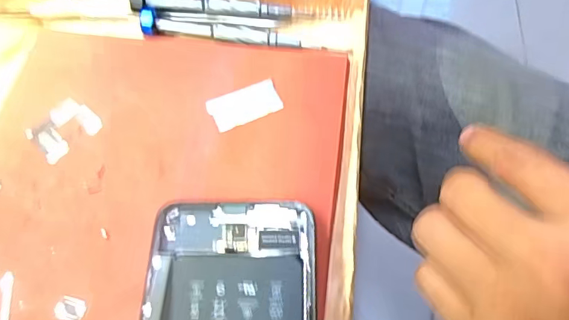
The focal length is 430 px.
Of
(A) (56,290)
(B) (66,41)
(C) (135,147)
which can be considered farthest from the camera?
(B) (66,41)

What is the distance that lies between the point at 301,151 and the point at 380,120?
139 mm

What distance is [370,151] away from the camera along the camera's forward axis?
1.193 ft

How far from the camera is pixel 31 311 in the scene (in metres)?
0.194

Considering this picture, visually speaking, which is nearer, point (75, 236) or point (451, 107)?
point (75, 236)

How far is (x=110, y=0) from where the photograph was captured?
0.918 feet

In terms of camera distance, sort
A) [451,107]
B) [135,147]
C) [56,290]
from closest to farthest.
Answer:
[56,290] → [135,147] → [451,107]

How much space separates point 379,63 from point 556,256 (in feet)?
0.731

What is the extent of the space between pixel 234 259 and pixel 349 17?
6.73 inches

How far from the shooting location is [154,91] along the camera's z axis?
0.245 meters

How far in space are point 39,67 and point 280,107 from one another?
0.148 metres

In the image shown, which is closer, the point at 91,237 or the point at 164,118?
the point at 91,237

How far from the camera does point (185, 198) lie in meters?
0.211

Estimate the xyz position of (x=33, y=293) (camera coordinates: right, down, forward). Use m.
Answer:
(-0.116, 0.062, 0.197)

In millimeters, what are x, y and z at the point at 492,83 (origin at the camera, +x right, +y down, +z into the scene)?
(159, -59, 328)

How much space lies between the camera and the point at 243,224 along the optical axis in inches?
8.09

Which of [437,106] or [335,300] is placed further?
[437,106]

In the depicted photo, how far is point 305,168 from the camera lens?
218 millimetres

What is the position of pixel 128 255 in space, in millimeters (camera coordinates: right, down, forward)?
(-74, 45, 203)

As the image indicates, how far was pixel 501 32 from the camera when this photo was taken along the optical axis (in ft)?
4.118

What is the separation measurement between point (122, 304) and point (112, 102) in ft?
0.371

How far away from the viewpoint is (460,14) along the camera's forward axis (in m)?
1.251

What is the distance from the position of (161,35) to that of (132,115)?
5.9 centimetres
